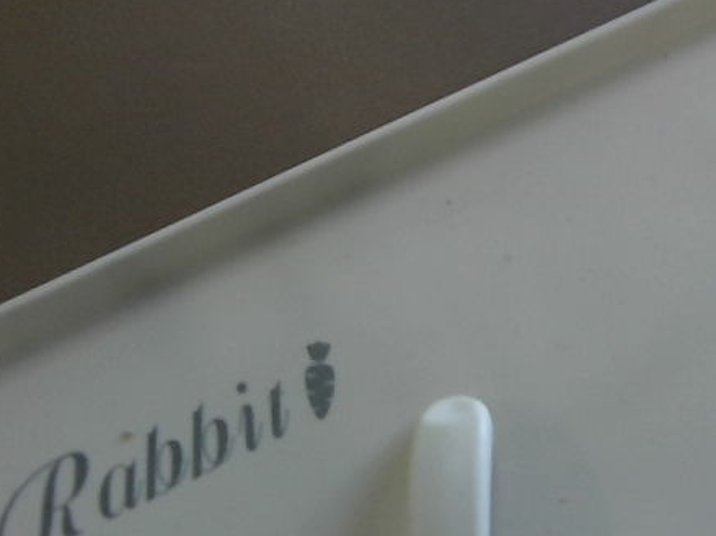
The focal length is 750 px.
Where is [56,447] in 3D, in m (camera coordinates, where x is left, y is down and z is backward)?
(0.070, 0.041, -0.180)

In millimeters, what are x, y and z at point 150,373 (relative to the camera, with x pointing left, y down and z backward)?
(49, 25, -181)

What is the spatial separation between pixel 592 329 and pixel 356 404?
0.188 feet

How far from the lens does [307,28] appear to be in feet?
0.65

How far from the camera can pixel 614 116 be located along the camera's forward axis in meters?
0.18

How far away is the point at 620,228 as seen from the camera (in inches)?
7.01

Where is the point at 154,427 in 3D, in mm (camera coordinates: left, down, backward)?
(47, 37, -179)

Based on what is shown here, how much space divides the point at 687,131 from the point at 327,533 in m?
0.13

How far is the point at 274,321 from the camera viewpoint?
0.595ft

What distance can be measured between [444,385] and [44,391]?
0.09 meters

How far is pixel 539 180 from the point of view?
18.2 centimetres

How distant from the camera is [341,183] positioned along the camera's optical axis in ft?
0.60

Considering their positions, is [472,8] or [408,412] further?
[472,8]

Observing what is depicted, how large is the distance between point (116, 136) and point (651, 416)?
14.8 cm

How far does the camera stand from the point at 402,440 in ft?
0.57

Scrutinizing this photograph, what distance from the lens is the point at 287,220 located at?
185 millimetres

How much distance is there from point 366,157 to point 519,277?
4.7 centimetres

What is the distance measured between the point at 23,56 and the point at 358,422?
0.13 m

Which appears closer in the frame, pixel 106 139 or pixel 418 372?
pixel 418 372

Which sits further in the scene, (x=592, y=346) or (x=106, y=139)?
(x=106, y=139)

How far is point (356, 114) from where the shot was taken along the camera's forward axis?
192 mm
